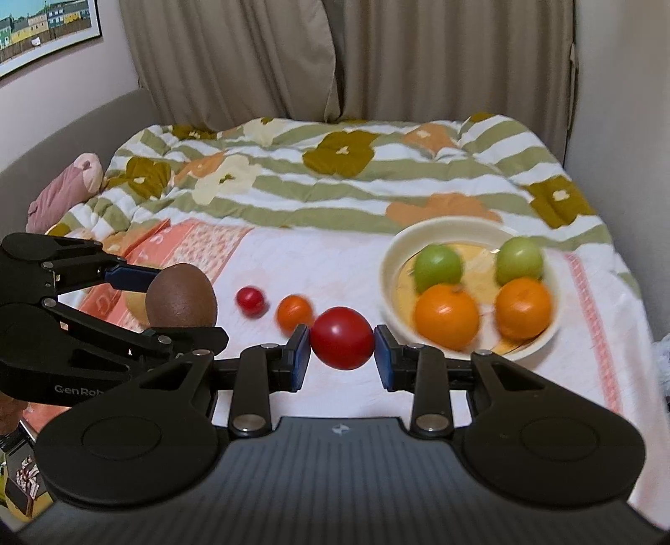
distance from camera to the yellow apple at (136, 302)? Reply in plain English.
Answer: The camera is separated from the yellow apple at (136, 302) by 296 millimeters.
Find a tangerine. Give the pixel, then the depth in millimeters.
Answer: (295, 312), 290 millimeters
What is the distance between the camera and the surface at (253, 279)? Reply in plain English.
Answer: Measured from the camera, the surface at (253, 279) is 371 millimeters away.
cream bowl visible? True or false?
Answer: true
